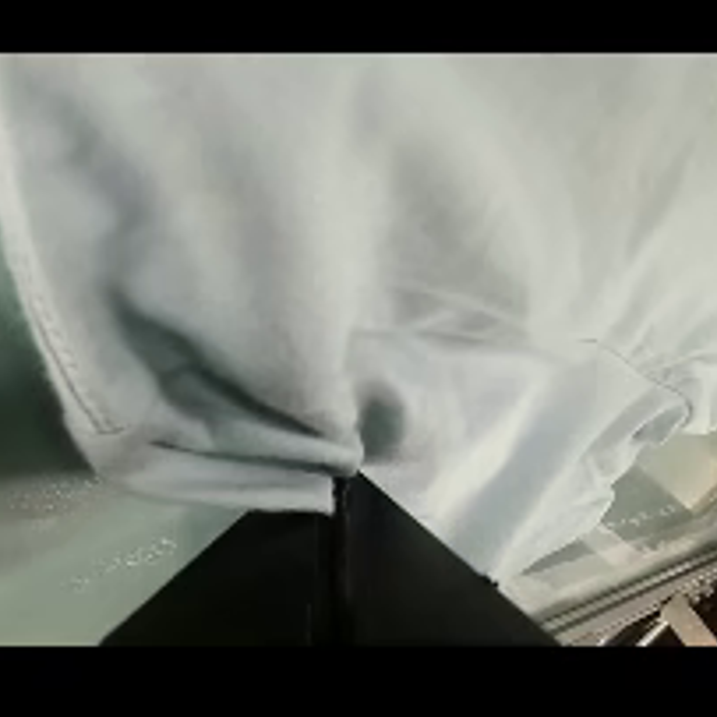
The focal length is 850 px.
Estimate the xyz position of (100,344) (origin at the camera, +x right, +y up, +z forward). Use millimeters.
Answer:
(-35, 2, 116)

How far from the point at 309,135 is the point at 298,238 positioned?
0.016 metres

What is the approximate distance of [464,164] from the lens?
0.457 feet

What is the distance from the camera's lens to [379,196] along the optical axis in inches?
5.31

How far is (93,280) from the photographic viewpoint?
0.108 metres

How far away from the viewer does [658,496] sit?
39.5 centimetres

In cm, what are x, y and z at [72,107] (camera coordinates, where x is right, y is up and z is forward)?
(-3.1, 2.7, 9.1)

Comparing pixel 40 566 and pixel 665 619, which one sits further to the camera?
pixel 665 619

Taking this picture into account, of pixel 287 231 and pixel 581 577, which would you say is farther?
pixel 581 577

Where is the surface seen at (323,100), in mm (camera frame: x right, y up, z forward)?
(-5, 34, 112)

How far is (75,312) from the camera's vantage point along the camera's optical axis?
11.0 cm

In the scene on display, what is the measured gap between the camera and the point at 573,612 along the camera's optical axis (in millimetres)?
449

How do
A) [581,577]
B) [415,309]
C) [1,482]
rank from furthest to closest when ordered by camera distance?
[581,577] → [415,309] → [1,482]

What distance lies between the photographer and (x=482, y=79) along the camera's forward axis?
0.131 meters

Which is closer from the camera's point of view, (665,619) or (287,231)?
(287,231)

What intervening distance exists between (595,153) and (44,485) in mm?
119

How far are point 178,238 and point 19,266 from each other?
0.020 metres

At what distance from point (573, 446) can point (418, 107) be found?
149 mm

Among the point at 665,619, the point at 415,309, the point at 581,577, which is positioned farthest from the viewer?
the point at 665,619

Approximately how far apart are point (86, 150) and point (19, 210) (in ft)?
0.034

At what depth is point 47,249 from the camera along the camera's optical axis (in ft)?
0.332

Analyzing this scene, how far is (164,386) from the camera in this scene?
130mm
